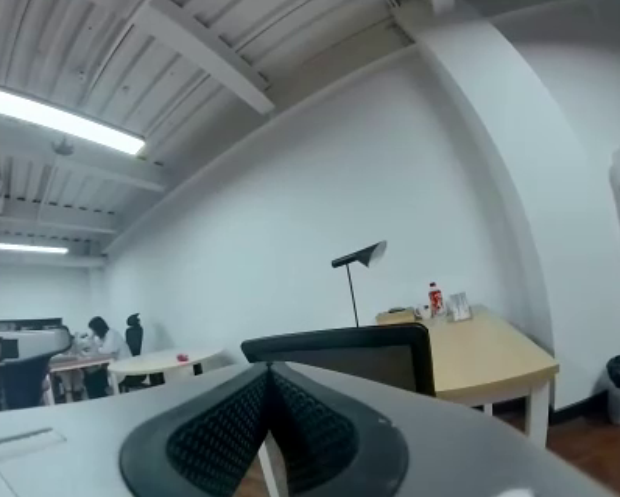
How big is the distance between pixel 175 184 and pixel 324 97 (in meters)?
1.98

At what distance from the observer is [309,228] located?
1853 millimetres

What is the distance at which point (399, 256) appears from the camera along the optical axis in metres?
1.57

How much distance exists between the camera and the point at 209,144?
2.28 meters

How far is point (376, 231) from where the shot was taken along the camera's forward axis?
1.64 m

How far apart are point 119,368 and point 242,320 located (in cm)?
112.8

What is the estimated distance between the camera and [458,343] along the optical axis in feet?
2.64

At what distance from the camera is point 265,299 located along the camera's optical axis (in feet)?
6.54

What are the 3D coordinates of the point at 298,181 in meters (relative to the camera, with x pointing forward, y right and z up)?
(1.904, -0.089, 0.555)

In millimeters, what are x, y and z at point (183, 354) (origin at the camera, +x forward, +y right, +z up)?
(1525, -940, -816)

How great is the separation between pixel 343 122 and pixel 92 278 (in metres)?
5.97

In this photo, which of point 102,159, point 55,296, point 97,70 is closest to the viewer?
point 97,70

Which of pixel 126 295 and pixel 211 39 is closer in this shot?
pixel 211 39

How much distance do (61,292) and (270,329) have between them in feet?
15.58

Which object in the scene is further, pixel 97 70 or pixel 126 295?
pixel 126 295

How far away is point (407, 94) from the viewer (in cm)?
154.9

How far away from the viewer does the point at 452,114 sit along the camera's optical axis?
55.99 inches

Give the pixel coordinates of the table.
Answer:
(491, 351)
